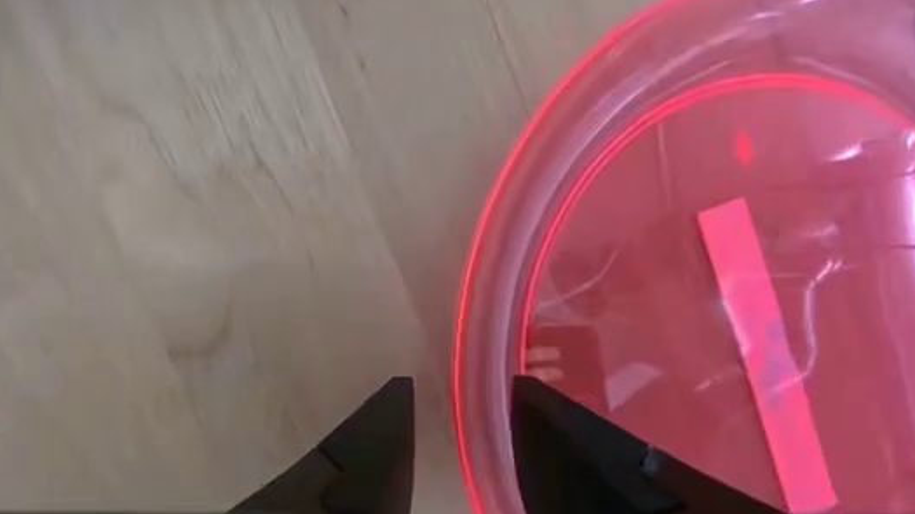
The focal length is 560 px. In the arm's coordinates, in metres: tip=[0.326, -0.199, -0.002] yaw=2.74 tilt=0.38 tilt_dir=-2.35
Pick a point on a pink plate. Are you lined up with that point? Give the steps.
Pink plate: at (717, 316)
Spot straight below the gripper: (454, 393)
Gap right in the image: about 0.059 m
Gap up in the image: about 0.015 m
Image right, in the arm's axes = (cos(yaw), sin(yaw)) = (cos(2.74), sin(2.74)) = (-0.920, 0.391)
Image up, in the arm's axes = (-sin(yaw), cos(yaw)) = (-0.391, -0.920)
Move = gap right * image right + gap up * image up = 0.059 * (-0.920, 0.391) + 0.015 * (-0.391, -0.920) = (-0.060, 0.009) m
New position = tip + move = (0.326, -0.199) + (-0.060, 0.009) = (0.266, -0.190) m
Distance to move = sqrt((-0.060)^2 + 0.009^2) = 0.061 m
Lined up (within 0.02 m)? 0.061 >= 0.02, so no
